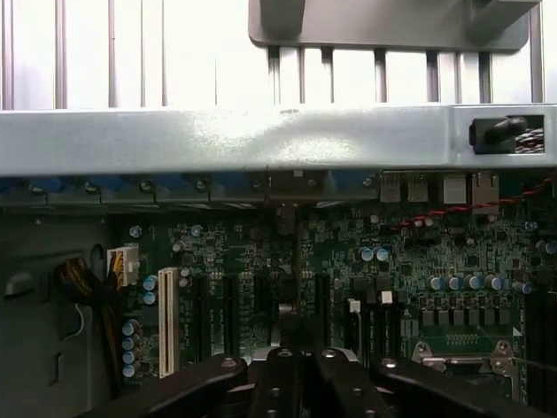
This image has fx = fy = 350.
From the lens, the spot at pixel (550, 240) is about 238 millimeters away.
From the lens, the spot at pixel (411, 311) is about 235 millimeters away.
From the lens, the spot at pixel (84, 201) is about 128 millimeters away.
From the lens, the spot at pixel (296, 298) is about 225 millimeters away.
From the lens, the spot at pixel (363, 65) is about 262 millimeters away.
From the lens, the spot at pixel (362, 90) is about 260 millimeters away.
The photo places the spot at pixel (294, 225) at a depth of 234 millimeters.
